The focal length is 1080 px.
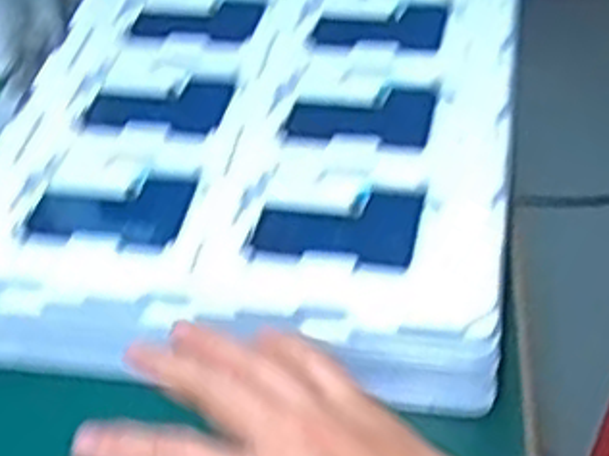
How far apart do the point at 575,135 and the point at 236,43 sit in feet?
5.127

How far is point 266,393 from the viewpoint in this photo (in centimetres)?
41.0

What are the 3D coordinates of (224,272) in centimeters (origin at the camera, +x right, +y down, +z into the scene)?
(-3.8, 2.1, 51.4)

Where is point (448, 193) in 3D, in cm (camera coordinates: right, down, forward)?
(7.3, -1.8, 55.0)

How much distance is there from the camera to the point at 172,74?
647 mm

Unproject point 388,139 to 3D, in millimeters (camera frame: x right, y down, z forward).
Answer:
(45, -48, 586)

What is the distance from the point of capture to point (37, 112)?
62.1cm

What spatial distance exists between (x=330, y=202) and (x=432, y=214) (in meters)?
0.053

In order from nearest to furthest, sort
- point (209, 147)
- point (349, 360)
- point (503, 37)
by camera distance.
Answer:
point (349, 360)
point (209, 147)
point (503, 37)

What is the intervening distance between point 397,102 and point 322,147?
0.203ft

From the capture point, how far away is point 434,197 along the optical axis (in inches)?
21.73

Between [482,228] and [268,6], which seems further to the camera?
[268,6]

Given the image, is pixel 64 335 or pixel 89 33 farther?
pixel 89 33

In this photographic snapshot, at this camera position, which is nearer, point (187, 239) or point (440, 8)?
point (187, 239)

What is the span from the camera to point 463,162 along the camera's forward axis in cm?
56.4

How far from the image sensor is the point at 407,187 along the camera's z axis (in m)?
0.561

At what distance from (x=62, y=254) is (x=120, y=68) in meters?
0.165

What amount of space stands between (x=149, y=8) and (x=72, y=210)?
200mm

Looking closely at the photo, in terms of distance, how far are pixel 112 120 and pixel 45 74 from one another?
72mm

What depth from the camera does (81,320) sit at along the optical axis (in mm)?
520

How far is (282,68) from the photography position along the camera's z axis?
0.640 m

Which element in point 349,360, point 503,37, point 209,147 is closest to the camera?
point 349,360

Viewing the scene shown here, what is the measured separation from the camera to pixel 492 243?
51.4cm
